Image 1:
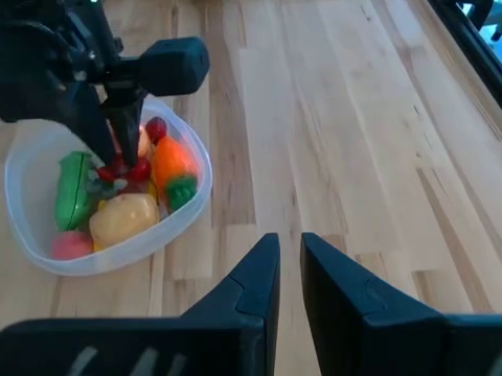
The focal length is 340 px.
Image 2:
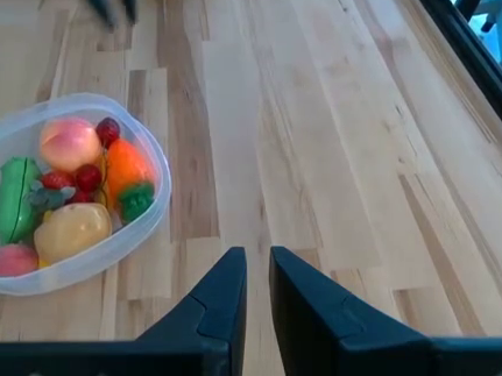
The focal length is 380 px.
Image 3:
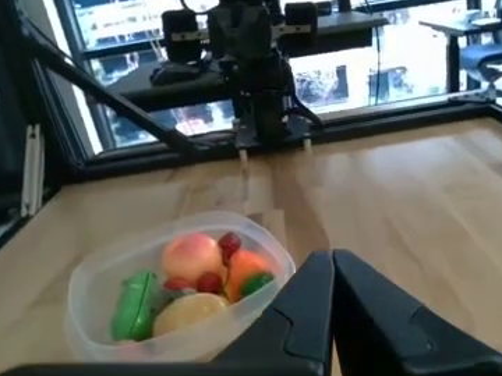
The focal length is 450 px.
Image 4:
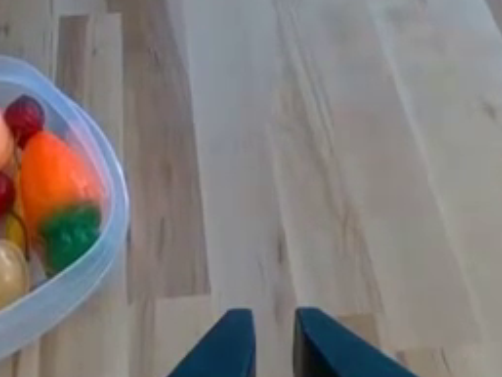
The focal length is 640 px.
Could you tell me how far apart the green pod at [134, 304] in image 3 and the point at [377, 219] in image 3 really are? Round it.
27 centimetres
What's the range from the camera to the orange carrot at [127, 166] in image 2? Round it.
32 centimetres
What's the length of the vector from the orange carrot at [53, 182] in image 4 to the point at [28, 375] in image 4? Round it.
10 centimetres
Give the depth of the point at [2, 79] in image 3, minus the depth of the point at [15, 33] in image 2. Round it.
24 centimetres
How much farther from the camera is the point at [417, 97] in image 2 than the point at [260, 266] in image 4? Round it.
11 centimetres
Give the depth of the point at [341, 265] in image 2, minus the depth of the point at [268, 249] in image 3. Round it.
-7 centimetres
